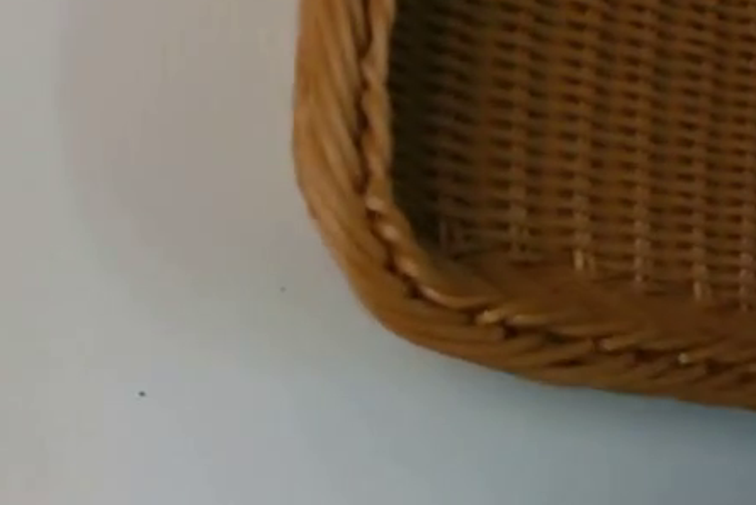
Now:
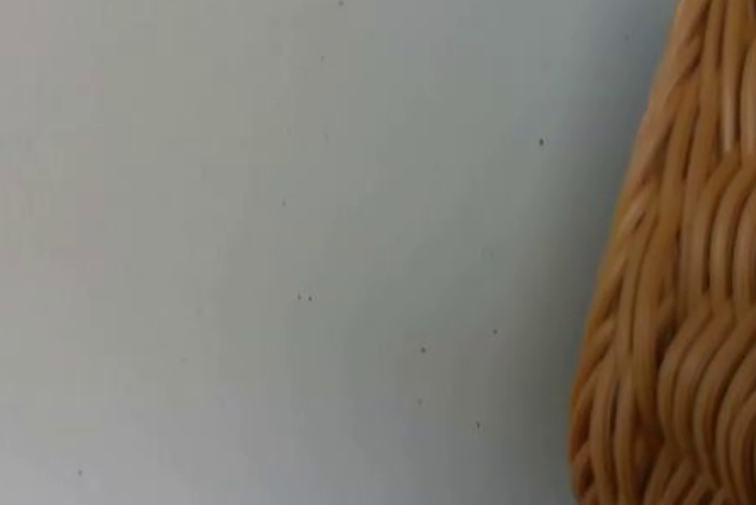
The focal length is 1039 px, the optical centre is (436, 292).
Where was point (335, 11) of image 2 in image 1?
out of view
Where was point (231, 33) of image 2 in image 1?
out of view
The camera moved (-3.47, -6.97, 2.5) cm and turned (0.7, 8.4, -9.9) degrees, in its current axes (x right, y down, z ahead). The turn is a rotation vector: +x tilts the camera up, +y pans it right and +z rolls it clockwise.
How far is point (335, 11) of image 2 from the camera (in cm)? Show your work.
In image 1: out of view, so can't triangulate
Estimated depth ≈ 23.1 cm
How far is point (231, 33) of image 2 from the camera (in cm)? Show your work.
In image 1: out of view, so can't triangulate
Estimated depth ≈ 21.2 cm
